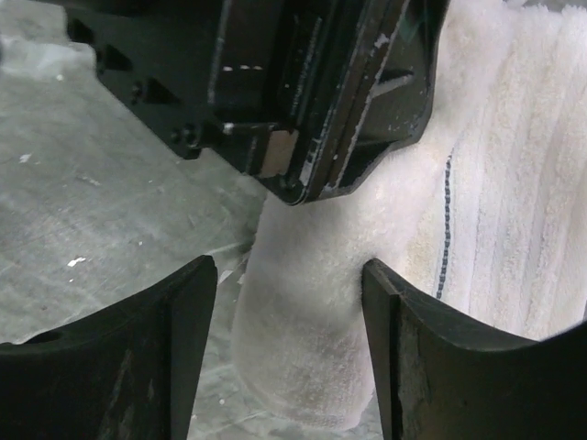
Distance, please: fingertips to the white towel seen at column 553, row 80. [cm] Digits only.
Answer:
12.9
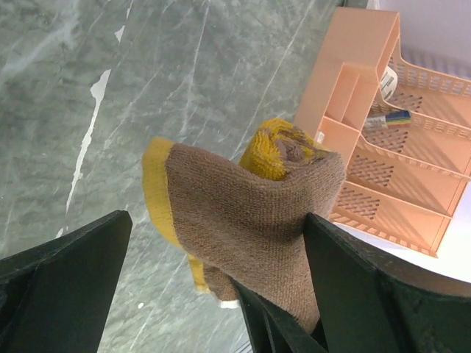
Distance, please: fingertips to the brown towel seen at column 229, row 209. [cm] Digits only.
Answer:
0.9
